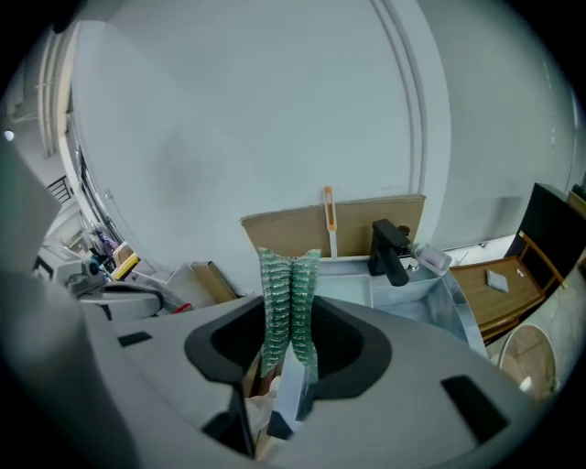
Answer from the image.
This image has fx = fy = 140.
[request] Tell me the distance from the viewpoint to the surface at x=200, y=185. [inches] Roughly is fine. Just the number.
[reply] 18
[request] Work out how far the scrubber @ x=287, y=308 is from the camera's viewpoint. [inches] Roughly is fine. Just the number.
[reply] 4
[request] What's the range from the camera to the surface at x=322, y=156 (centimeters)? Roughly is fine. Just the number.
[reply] 35
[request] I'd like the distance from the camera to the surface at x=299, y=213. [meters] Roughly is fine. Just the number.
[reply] 0.44
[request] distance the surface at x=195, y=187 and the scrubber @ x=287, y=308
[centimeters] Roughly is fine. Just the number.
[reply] 57
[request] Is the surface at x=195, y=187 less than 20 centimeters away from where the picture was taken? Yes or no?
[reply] no
